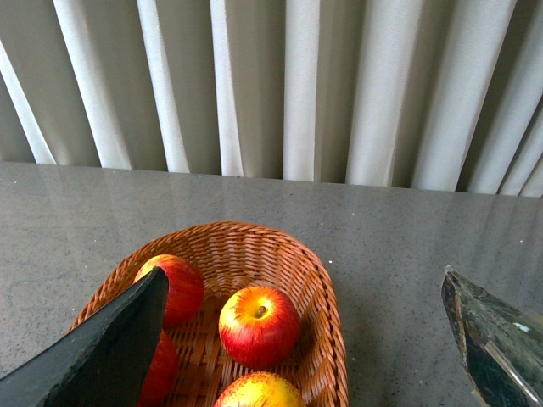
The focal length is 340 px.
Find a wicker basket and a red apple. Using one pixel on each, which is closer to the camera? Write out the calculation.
Wicker basket: pixel (236, 254), depth ≈ 43.4 cm
Red apple: pixel (259, 320), depth ≈ 28.9 cm
Depths: 28.9 < 43.4
Closer: red apple
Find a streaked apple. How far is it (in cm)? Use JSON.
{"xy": [259, 389], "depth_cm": 22.8}
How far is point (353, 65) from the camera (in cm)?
59.5
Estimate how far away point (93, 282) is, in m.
0.449
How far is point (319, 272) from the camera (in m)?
0.351
